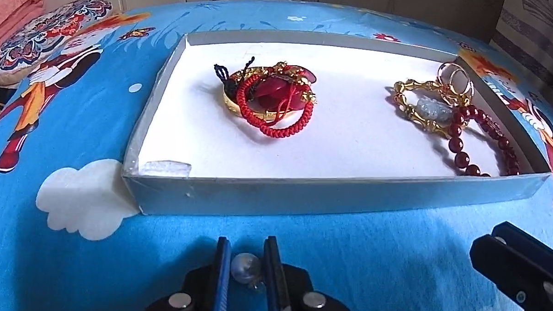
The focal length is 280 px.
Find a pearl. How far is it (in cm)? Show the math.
Location: (244, 265)
Edges: (245, 252), (245, 284)
Span in the image = 284 - 252 = 32 px
Physical span ~ 1.4 cm
Distance from the camera = focal length * physical span / span in the image = 280 * 1.4 / 32 = 12.2 cm
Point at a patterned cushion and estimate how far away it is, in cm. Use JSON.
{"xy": [48, 31], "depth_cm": 45.8}
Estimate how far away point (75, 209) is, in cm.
15.1
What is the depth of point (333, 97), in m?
0.21
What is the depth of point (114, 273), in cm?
12.7
